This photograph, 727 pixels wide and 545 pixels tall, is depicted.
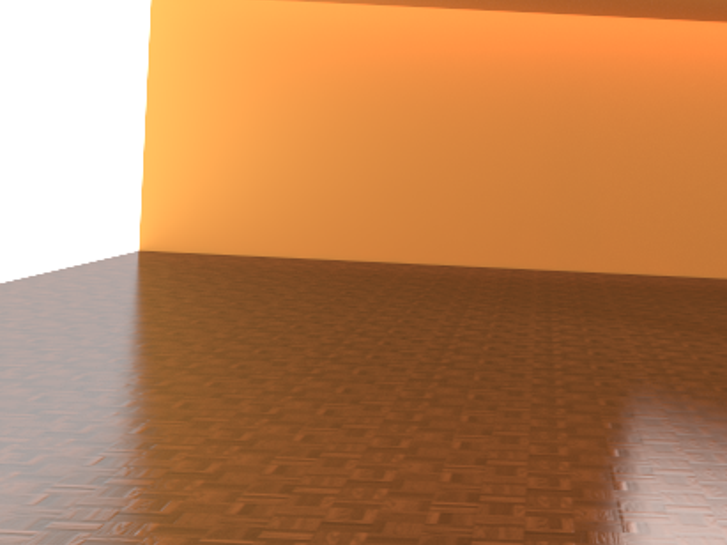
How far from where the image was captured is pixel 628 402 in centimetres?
504

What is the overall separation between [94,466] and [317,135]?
7093 mm

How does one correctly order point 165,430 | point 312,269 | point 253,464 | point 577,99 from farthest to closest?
point 577,99
point 312,269
point 165,430
point 253,464

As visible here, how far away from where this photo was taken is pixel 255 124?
10.8 meters

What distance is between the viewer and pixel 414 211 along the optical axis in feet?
35.3

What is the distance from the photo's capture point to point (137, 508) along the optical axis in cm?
342

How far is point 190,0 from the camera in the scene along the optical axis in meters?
10.8

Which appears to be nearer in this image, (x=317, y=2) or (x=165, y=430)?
(x=165, y=430)

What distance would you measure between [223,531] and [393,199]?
761 centimetres

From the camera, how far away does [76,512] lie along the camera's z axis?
3378mm

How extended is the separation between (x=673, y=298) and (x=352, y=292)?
187cm

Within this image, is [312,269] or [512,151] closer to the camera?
[312,269]

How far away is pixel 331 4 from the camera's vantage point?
10.7 m

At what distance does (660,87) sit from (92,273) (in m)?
4.00

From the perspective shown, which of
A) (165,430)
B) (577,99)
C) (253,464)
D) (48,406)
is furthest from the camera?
(577,99)

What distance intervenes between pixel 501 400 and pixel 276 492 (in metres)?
1.53

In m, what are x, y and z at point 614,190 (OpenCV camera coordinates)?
(1.71, -0.56, 10.58)

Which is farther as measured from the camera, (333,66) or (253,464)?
(333,66)

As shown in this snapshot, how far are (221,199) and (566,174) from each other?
92.9 inches

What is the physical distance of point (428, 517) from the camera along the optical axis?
11.1 ft

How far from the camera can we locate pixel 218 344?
616cm

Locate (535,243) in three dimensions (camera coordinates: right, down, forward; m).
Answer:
(1.17, -0.20, 10.68)

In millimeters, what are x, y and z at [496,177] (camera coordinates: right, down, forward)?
(902, -644, 10670)
